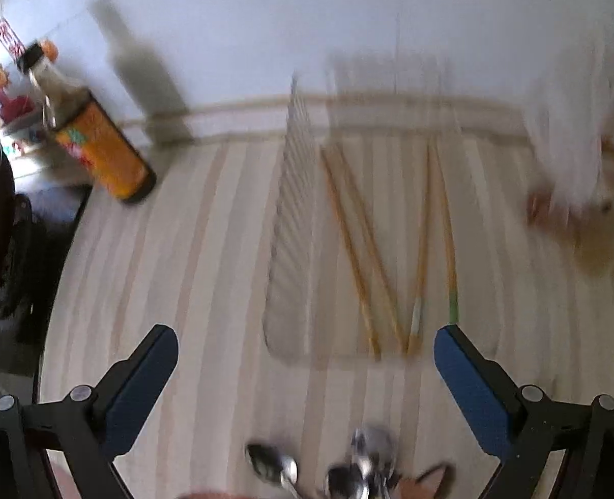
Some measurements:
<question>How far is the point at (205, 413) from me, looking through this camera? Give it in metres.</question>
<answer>0.236 metres</answer>
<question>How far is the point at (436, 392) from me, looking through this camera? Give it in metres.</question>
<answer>0.218 metres</answer>
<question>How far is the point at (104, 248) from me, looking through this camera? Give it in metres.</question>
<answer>0.320 metres</answer>
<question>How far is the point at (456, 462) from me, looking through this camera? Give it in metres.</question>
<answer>0.190 metres</answer>
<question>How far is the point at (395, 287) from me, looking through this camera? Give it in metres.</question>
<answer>0.259 metres</answer>
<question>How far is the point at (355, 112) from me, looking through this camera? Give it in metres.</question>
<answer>0.319 metres</answer>
